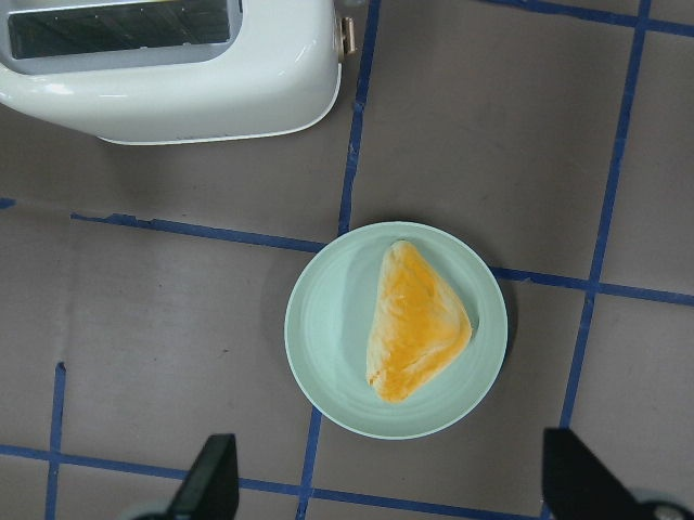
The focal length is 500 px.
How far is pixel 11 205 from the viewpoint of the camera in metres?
0.459

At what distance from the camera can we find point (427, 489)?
490 mm

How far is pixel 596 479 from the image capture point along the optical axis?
116 mm

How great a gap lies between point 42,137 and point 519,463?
1.781 ft

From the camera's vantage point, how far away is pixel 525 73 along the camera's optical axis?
44.9 cm

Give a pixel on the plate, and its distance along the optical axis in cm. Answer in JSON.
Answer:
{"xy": [326, 359], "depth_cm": 46.9}

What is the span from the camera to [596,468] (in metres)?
0.120

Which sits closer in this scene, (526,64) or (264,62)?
(264,62)

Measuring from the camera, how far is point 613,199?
1.515 feet

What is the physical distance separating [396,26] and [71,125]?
278 millimetres

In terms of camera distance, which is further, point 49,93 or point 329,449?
point 329,449

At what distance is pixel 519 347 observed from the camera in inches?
18.71

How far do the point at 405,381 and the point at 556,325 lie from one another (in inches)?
6.16

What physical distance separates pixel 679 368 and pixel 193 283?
0.470 metres

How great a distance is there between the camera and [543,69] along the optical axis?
44.9 centimetres

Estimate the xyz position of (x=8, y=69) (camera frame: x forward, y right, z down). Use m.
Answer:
(0.290, -0.202, -0.109)

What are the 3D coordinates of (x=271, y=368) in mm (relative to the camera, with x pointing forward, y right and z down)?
(477, -78, 107)

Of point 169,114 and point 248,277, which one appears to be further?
point 248,277
